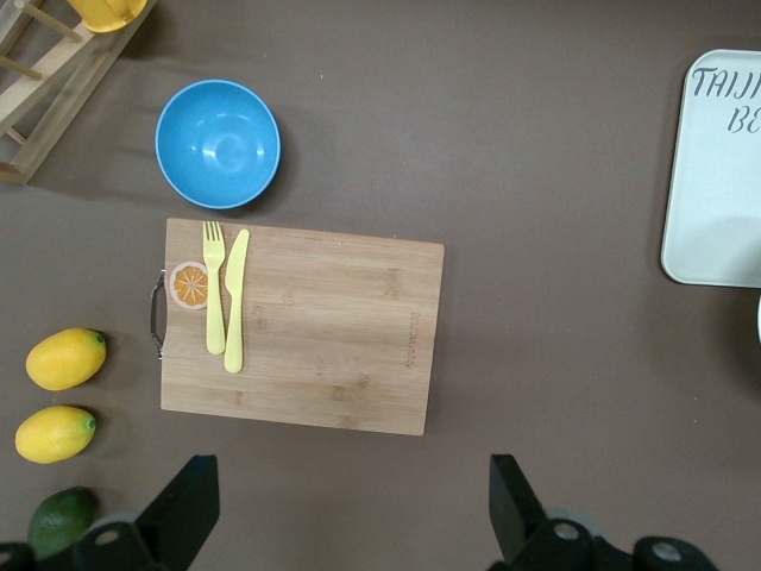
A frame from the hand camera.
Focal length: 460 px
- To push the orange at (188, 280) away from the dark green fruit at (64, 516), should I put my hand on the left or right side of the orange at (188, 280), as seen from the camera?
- Left
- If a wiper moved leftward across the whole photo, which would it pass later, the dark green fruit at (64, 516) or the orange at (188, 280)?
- The dark green fruit
